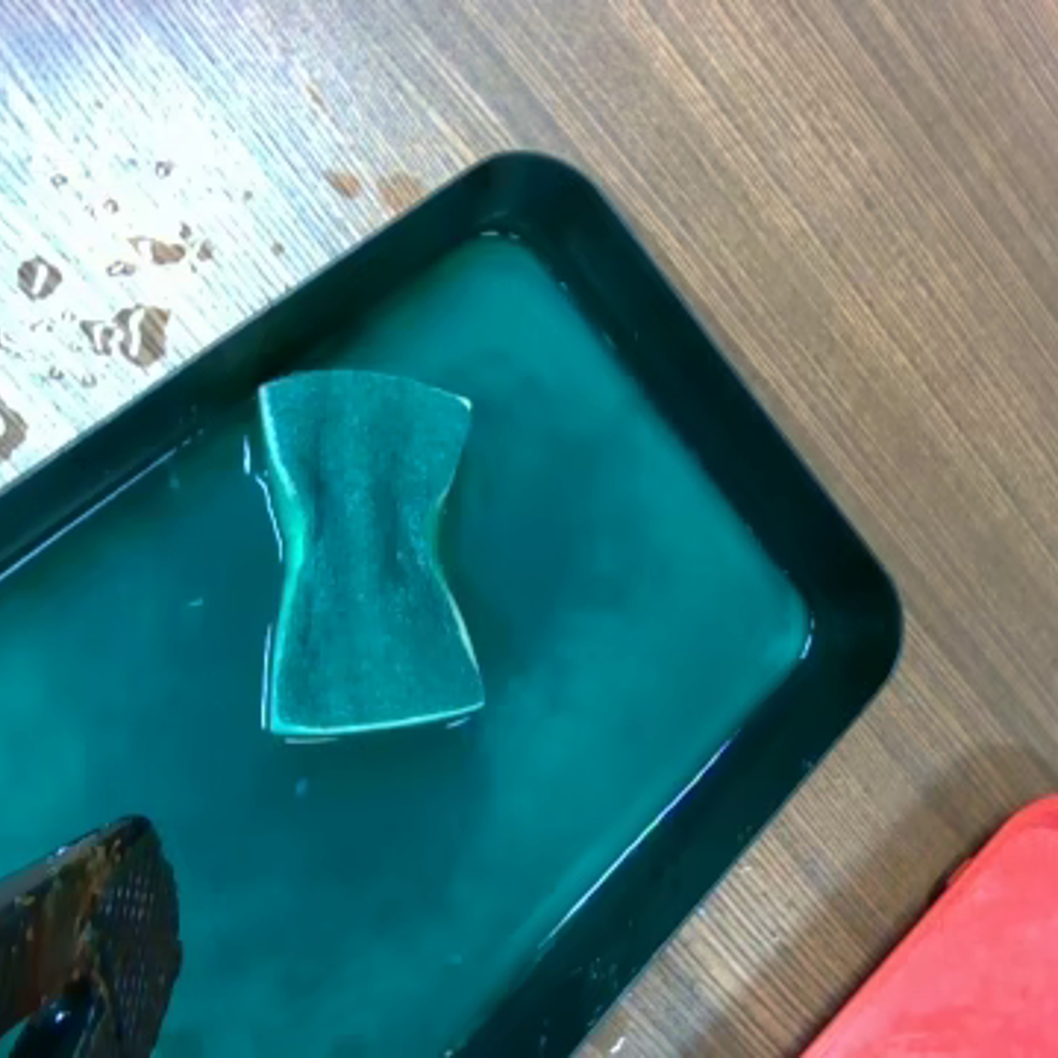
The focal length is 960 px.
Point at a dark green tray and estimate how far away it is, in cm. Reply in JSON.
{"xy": [521, 195], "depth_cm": 27.2}
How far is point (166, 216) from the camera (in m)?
0.254
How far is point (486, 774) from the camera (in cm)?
27.2
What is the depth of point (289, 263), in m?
0.267
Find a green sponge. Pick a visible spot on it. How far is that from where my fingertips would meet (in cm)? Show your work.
Where the fingertips would meet: at (642, 868), depth: about 9.5 cm
Green sponge: at (365, 430), depth: about 24.0 cm
Ahead = object depth - fingertip depth = 24.0 - 9.5 = 14.5 cm
Right of the fingertips: about -7.1 cm
Down from the fingertips: about -5.9 cm
Straight-line distance = sqrt(ahead^2 + right^2 + down^2) = sqrt(14.5^2 + (-7.1)^2 + (-5.9)^2) = 17.2 cm
